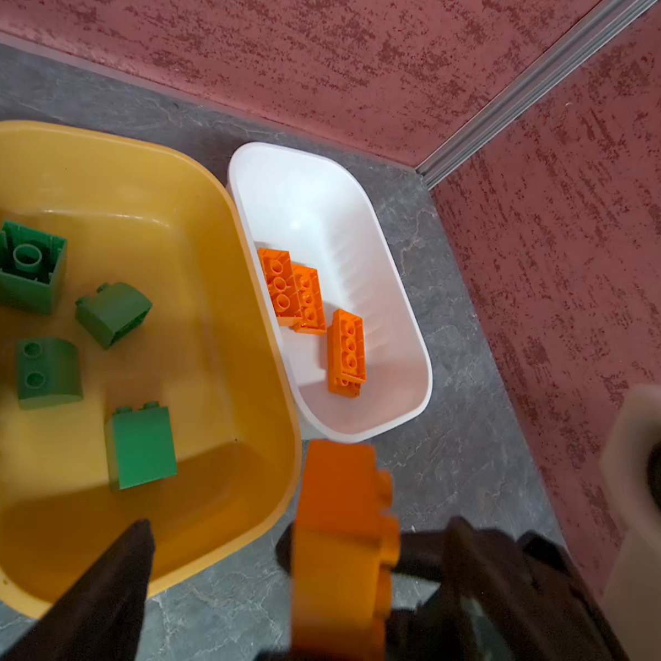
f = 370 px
Q1. I want to touch the orange brick. How should I move, in my own frame? Measure in centimetres.
A1. 1.1 cm to the right, 1.1 cm up, 0.8 cm back

